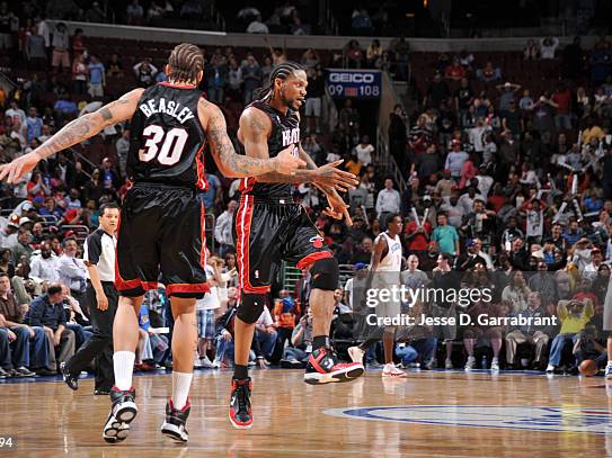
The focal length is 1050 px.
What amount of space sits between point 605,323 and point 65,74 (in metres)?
14.5

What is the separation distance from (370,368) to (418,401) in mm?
6596

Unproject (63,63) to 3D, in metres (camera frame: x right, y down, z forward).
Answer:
(-5.72, -3.91, 24.76)

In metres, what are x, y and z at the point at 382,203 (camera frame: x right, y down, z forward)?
(1.50, -0.51, 20.63)

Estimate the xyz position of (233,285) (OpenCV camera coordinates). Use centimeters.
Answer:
(-116, 91, 1697)

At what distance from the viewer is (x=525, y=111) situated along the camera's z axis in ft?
81.5

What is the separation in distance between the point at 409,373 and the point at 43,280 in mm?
5316

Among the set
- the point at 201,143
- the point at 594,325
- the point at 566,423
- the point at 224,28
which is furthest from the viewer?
the point at 224,28

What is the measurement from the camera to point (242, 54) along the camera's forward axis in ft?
91.8

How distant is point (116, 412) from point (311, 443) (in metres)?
1.14

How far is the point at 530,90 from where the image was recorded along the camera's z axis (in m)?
26.6

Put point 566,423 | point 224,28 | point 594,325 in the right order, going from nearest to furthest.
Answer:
1. point 566,423
2. point 594,325
3. point 224,28

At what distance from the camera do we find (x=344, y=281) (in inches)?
723

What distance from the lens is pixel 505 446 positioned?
6072mm

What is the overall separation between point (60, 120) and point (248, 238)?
1533 centimetres

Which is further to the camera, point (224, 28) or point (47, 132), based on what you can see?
point (224, 28)

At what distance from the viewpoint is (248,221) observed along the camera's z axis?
7382 mm

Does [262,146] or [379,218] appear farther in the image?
[379,218]

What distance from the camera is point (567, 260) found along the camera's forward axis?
1742 centimetres

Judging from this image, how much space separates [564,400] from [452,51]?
806 inches

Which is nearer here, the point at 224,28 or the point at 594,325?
the point at 594,325

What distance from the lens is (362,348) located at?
14.0 metres

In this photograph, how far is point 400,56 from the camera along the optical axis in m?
27.7
